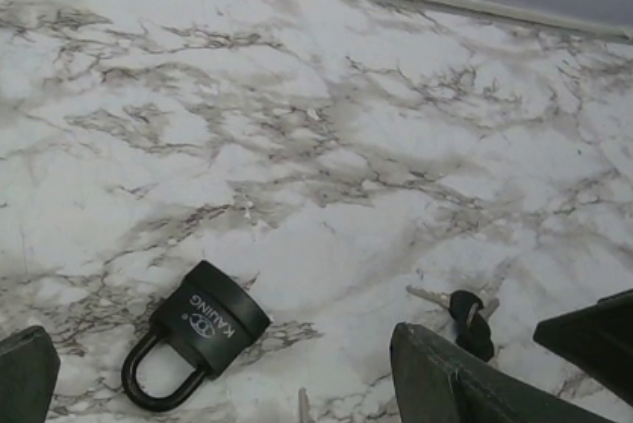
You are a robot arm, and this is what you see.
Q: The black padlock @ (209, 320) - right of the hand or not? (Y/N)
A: N
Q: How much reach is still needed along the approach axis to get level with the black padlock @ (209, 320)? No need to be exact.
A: 11 cm
